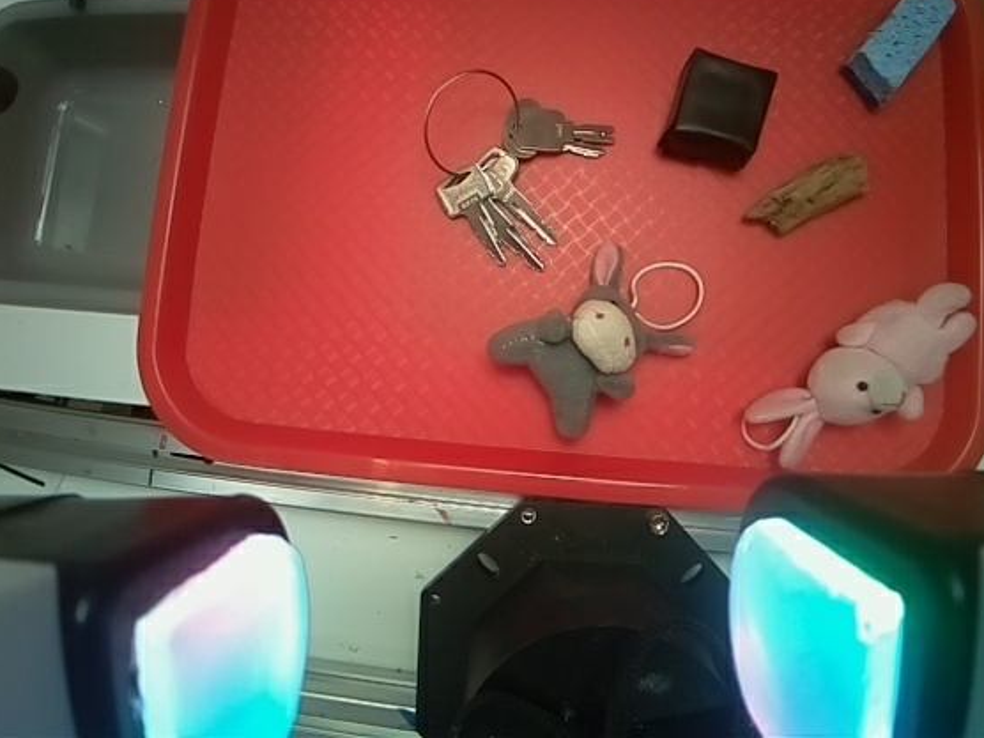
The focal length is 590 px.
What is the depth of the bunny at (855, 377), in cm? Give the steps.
Real size ~ 11.2 cm
Edge pixels: (741, 422), (972, 333)
Apparent size = sqrt((972 - 741)**2 + (422 - 333)**2) = 248 px
Distance from the camera = focal length * real size / apparent size = 590 * 11.2 / 248 = 26.6 cm
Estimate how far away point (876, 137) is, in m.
0.29
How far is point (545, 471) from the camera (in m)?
0.27
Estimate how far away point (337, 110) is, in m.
0.30
